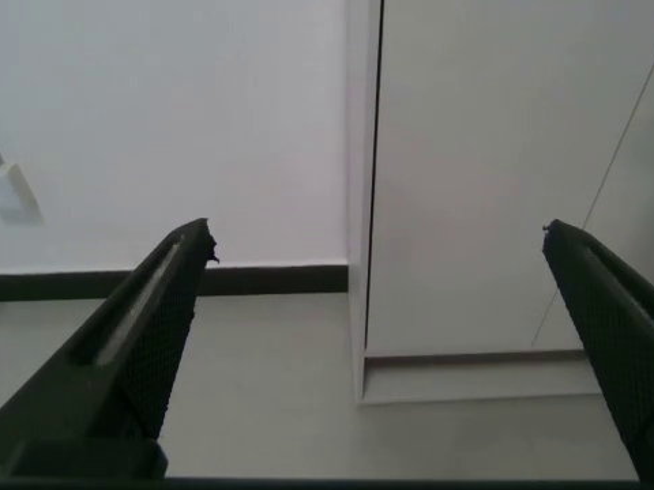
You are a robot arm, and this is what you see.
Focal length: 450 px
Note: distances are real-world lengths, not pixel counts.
Q: how far is it point (x=83, y=71) to point (x=256, y=283)
A: About 383mm apart.
Q: What is the depth value of point (x=399, y=440)?
A: I'd estimate 576mm.
Q: Depth-wise, which is further back, point (x=200, y=452) or point (x=256, y=283)?
A: The farther one is point (x=256, y=283).
Q: How much more distant than point (x=642, y=64) is point (x=522, y=429)?
A: 252mm.
Q: what's the gap in depth from point (x=83, y=71) to point (x=260, y=380)
A: That's about 92mm.
Q: How long would a straight line from point (x=200, y=452) to point (x=399, y=440) be?
A: That's roughly 260mm.
Q: Can you measure point (x=522, y=429) to point (x=642, y=64)?
A: Around 464mm.
